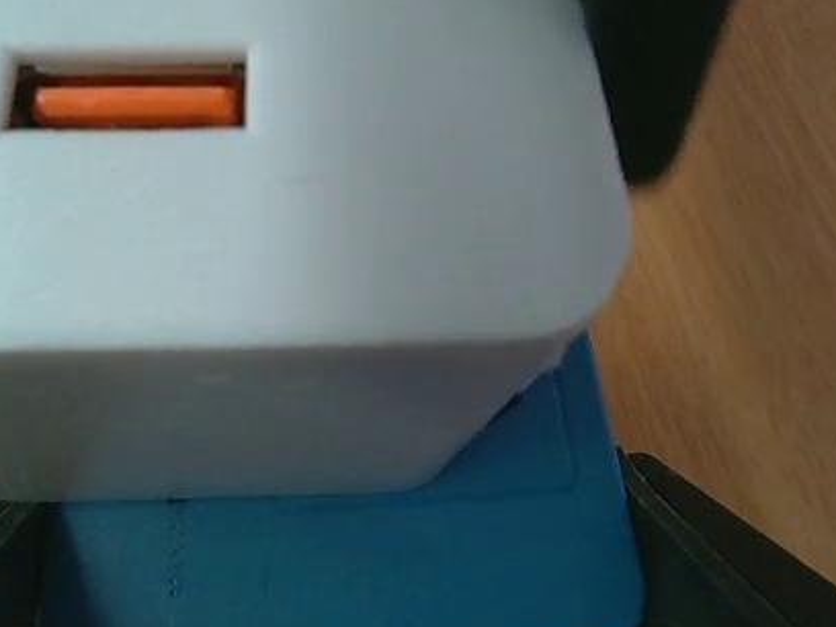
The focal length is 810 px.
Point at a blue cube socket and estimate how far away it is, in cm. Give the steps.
Position in the image: (507, 558)
Endpoints: (40, 622), (621, 484)
Apparent size = sqrt((621 - 40)^2 + (622 - 484)^2) = 597 px
True size ≈ 6.3 cm
Depth = focal length * true size / apparent size = 810 * 6.3 / 597 = 8.5 cm
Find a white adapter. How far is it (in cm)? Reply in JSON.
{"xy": [97, 195], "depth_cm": 4.7}
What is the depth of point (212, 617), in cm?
8.3
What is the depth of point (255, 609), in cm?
8.4
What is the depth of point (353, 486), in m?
0.08
